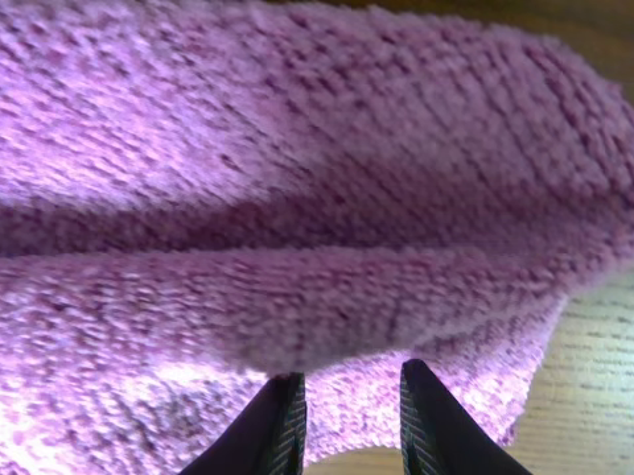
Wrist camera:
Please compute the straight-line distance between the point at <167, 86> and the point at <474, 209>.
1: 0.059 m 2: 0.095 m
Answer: 1: 0.059 m
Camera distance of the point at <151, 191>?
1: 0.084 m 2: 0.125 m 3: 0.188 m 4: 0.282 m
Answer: 1: 0.084 m
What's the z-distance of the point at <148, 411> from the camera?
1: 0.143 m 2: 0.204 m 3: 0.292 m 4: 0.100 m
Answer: 4: 0.100 m
